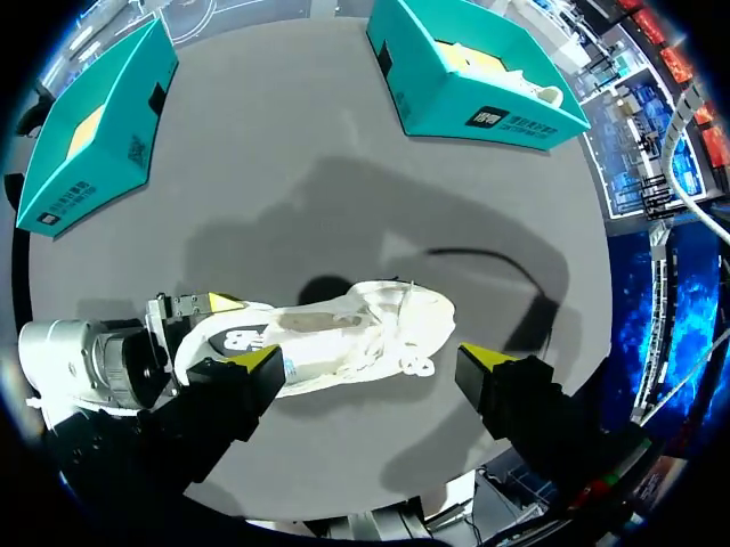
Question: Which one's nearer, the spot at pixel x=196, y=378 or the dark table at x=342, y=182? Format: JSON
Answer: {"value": "spot at pixel x=196, y=378"}

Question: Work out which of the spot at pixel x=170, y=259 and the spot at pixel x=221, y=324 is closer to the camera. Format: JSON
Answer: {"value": "spot at pixel x=221, y=324"}

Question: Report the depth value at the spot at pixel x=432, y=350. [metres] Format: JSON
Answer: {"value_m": 0.245}

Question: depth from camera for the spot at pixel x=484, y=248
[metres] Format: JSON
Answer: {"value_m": 0.332}

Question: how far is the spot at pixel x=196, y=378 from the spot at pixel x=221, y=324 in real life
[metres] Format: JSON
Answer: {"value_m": 0.145}

